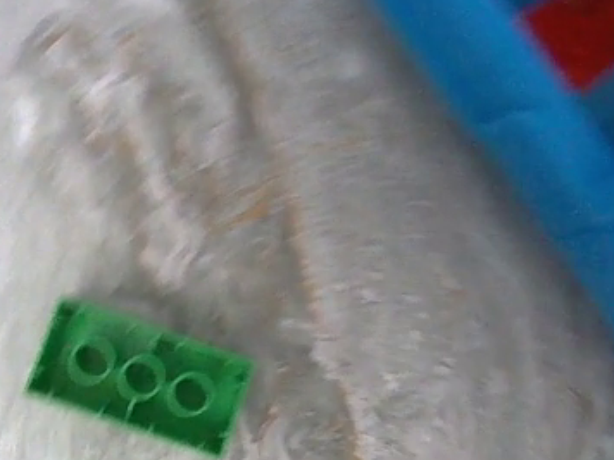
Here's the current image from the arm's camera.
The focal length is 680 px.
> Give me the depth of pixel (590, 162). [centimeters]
19.6
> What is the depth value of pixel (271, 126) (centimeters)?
24.0
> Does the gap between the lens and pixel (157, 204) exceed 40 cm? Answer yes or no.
No
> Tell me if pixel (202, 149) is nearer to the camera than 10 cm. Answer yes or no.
No
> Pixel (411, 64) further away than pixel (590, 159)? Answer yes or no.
Yes
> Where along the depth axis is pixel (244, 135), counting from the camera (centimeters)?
23.8
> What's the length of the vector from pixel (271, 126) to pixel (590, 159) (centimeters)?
10.3
